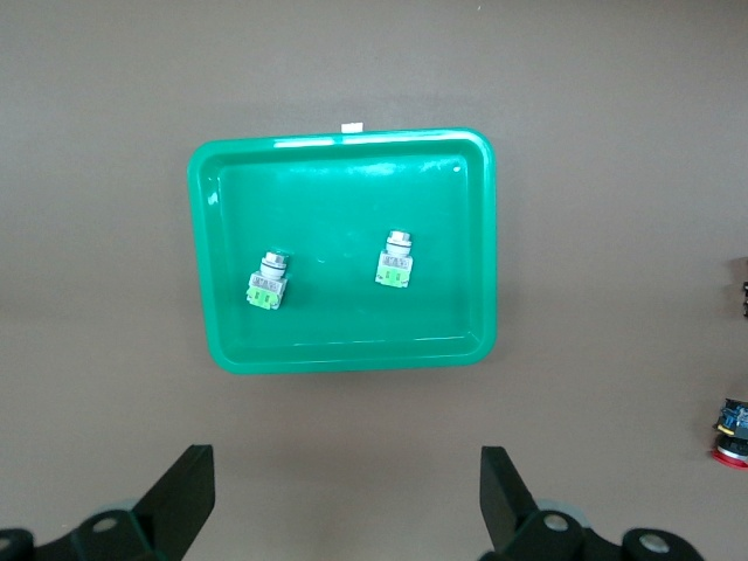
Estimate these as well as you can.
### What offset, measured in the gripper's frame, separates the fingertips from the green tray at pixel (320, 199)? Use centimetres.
left by 5.6 centimeters, up by 13.0 centimeters, forward by 36.9 centimeters

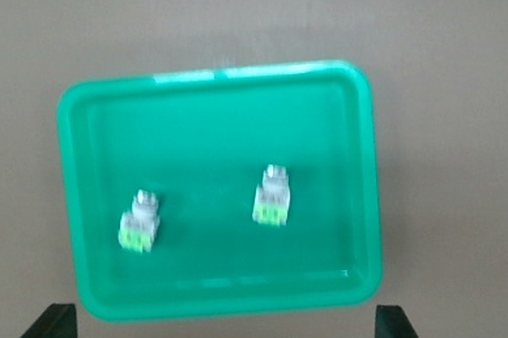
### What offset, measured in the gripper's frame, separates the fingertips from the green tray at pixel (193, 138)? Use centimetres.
left by 6.4 centimeters, up by 1.2 centimeters, forward by 40.2 centimeters

